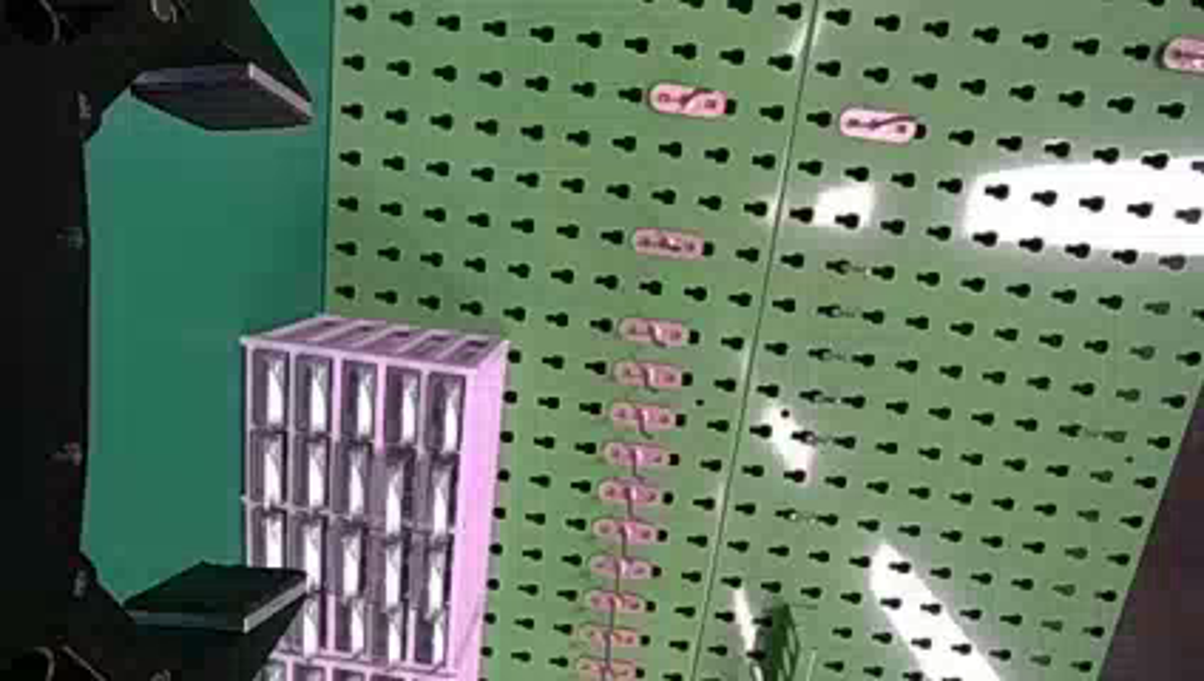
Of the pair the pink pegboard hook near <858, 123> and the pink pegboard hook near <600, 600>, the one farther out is the pink pegboard hook near <600, 600>.
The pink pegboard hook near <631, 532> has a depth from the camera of 75 cm.
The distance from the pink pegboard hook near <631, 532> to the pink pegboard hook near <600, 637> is 15 cm.
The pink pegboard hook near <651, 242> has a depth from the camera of 68 cm.
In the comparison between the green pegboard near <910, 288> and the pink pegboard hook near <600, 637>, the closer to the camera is the green pegboard.
